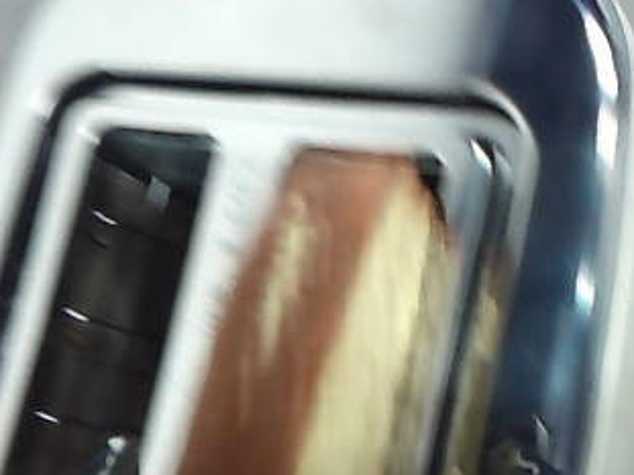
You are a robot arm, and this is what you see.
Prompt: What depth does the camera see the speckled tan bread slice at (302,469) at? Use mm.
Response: Around 169 mm

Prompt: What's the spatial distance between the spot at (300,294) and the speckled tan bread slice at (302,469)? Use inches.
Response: Around 1.3 in

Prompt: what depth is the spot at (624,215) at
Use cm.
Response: Around 17.8 cm

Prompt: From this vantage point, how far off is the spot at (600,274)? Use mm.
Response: Around 170 mm

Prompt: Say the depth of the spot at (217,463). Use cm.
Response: Around 17.5 cm

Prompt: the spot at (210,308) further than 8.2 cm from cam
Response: Yes

